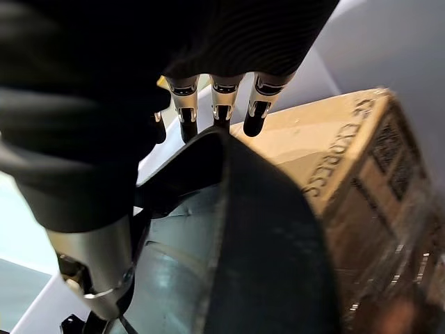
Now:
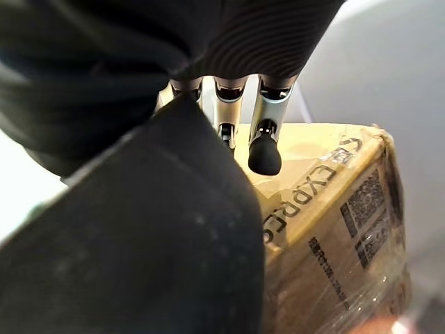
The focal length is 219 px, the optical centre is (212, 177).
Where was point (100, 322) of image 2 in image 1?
on the gripper
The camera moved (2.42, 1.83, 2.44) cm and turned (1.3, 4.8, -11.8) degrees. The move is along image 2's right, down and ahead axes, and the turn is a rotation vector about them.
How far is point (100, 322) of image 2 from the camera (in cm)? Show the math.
Match in image 1: it moves with the camera, so can't triangulate
Depth ≈ 4.5 cm
